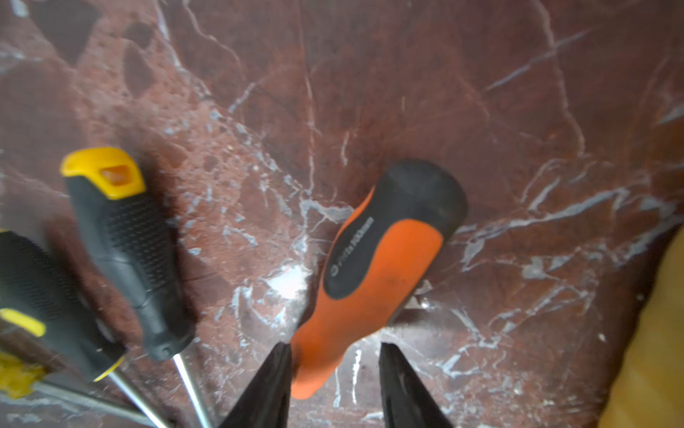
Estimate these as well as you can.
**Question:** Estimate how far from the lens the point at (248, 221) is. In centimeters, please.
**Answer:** 10 cm.

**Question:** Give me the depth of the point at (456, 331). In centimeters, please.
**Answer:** 10 cm.

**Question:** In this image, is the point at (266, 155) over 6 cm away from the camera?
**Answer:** Yep.

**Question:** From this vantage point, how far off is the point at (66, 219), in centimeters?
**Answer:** 12 cm.

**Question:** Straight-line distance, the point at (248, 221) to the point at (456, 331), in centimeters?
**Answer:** 10 cm.

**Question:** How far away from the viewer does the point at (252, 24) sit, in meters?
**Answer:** 0.08 m.

